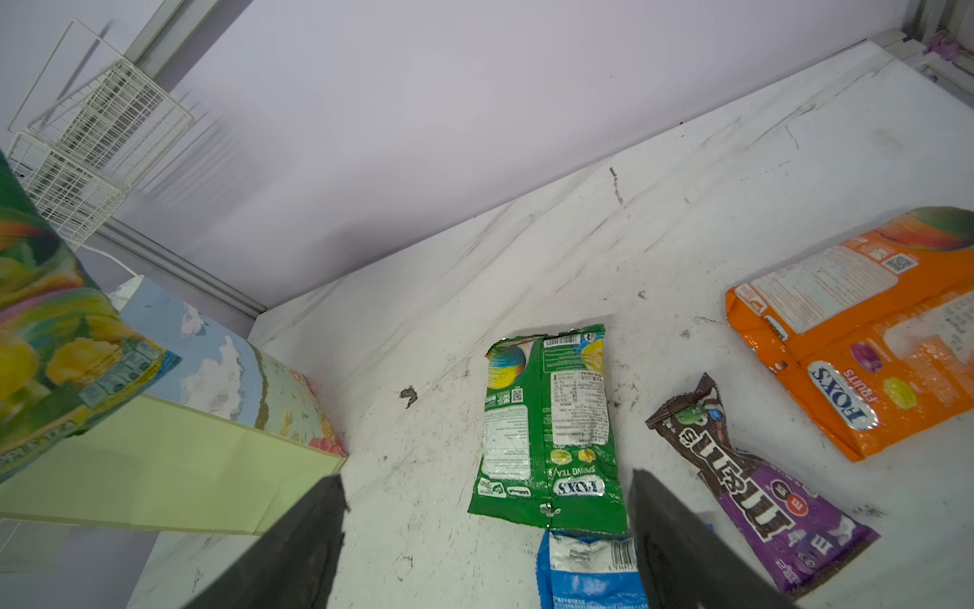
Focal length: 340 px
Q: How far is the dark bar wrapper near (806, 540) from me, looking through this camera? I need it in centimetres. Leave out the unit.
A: 20.1
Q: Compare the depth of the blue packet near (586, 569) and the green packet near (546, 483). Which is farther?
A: green packet
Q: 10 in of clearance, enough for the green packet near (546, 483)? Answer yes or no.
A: yes
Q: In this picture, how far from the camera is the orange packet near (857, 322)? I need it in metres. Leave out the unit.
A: 0.226
